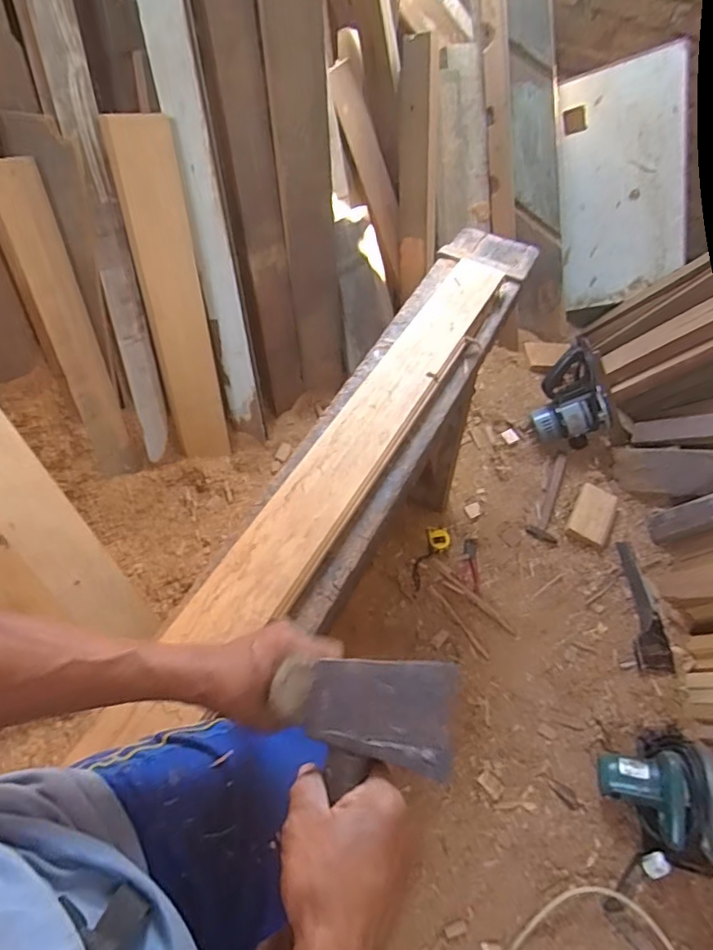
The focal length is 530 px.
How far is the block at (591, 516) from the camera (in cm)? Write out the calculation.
Opposite edges: (604, 489), (582, 544)
Real size ~ 16.2 cm
Size in pixels = sqrt((604 - 582)**2 + (544 - 489)**2) = 59 px
Depth = focal length * real size / size in pixels = 530 * 16.2 / 59 = 145.5 cm
